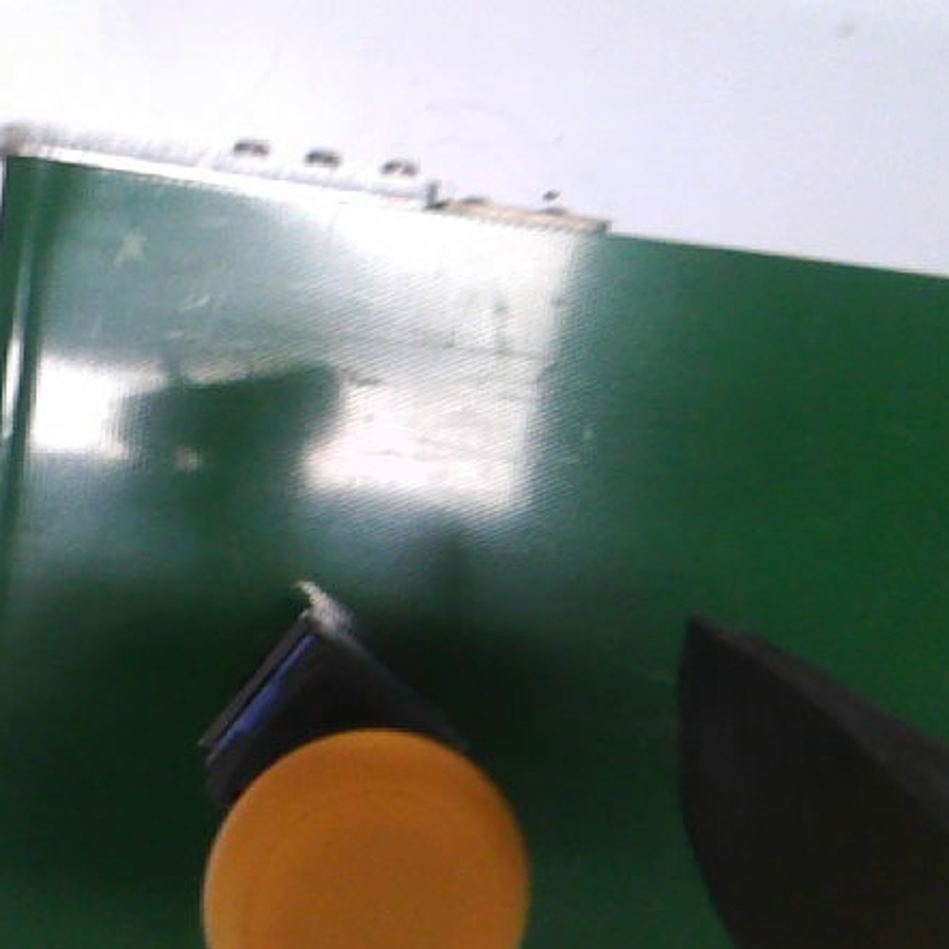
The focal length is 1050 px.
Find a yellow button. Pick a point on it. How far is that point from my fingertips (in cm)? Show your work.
Where the fingertips would meet: pixel (320, 772), depth ≈ 11.6 cm
Yellow button: pixel (368, 868), depth ≈ 11.4 cm
Forward = object depth − fingertip depth = 11.4 − 11.6 = -0.2 cm
Right of the fingertips ≈ 0.5 cm
Down from the fingertips ≈ 0.9 cm
Total distance = √(forward² + right² + down²) = √((-0.2)² + 0.5² + 0.9²) = 1.0 cm
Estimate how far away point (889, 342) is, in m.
0.198
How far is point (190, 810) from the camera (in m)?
0.196
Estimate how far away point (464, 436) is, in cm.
19.6
